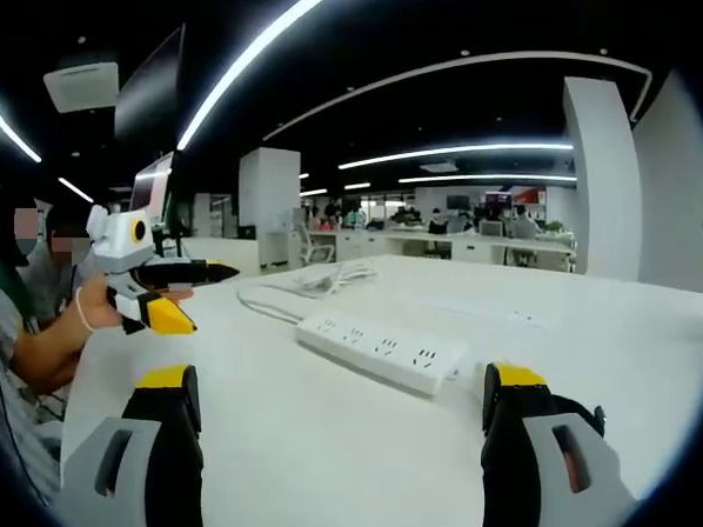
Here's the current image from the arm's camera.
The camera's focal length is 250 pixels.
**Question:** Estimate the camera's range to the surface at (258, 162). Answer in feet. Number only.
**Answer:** 14.1

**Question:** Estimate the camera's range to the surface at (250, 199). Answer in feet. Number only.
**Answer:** 14.6

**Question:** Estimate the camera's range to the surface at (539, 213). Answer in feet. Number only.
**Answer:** 12.9

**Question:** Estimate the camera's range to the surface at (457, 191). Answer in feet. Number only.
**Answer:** 15.8

